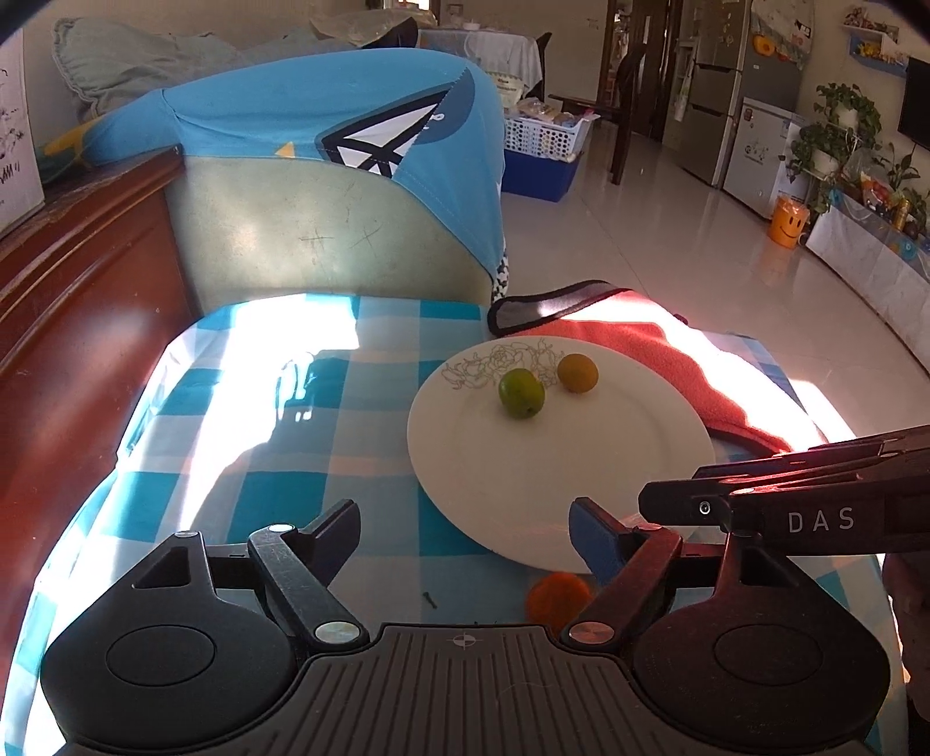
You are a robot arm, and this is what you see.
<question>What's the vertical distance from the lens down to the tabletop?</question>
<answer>roughly 212 mm</answer>
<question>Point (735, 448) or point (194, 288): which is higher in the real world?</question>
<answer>point (194, 288)</answer>
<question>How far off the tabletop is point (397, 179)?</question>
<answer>roughly 120 mm</answer>
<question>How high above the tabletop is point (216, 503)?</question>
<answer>roughly 0 mm</answer>
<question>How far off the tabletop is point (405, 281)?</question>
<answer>roughly 19 mm</answer>
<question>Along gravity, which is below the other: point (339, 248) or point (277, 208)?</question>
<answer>point (339, 248)</answer>
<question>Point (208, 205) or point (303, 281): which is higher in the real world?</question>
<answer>point (208, 205)</answer>
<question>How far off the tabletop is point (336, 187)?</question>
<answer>roughly 115 mm</answer>
